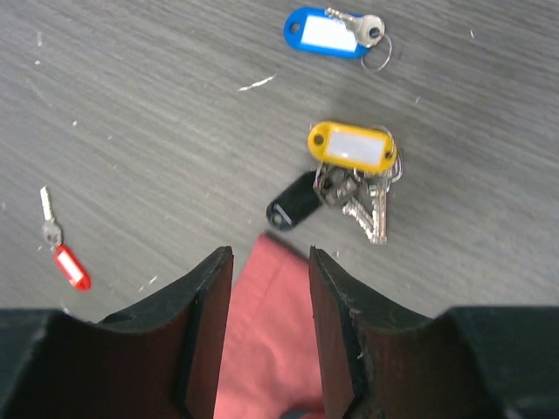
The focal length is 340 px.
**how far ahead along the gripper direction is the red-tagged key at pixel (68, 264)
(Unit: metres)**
about 0.081 metres

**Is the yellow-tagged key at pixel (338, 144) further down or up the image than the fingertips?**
up

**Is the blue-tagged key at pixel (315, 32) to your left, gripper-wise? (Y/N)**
N

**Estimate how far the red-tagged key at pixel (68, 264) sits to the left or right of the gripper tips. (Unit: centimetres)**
18.5 centimetres to the left

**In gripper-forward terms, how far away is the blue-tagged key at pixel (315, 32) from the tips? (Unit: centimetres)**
about 10.6 centimetres

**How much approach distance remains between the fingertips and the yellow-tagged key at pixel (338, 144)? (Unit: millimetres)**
about 67 millimetres

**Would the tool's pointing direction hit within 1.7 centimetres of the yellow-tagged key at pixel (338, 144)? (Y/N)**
N

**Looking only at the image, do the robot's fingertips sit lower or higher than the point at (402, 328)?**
higher

